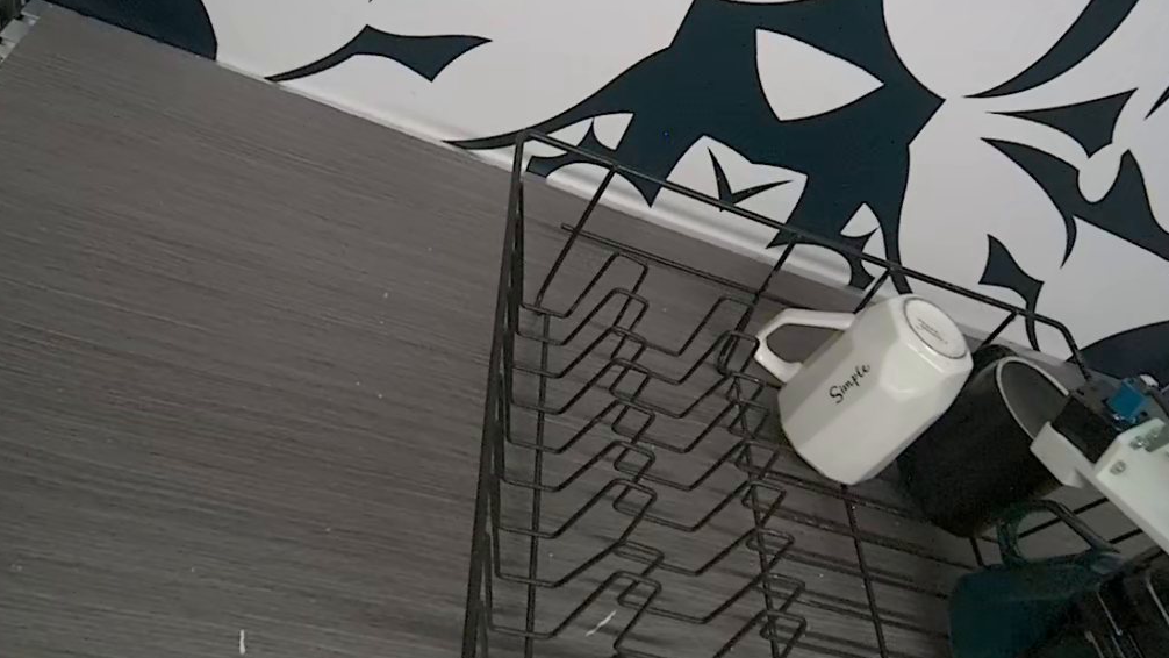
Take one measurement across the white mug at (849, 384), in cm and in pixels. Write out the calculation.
Physical size ~ 12.3 cm
Opposite edges: (780, 412), (964, 340)
Apparent size = sqrt((964 - 780)**2 + (412 - 340)**2) = 198 px
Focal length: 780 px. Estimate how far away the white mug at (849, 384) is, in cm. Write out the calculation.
Depth = focal length * physical size / apparent size = 780 * 12.3 / 198 = 48.5 cm
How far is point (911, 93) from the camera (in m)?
0.64
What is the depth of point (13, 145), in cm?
47.9
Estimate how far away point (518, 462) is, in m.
0.48
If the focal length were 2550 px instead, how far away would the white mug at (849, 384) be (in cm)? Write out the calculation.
Depth = focal length * physical size / apparent size = 2550 * 12.3 / 198 = 158.4 cm
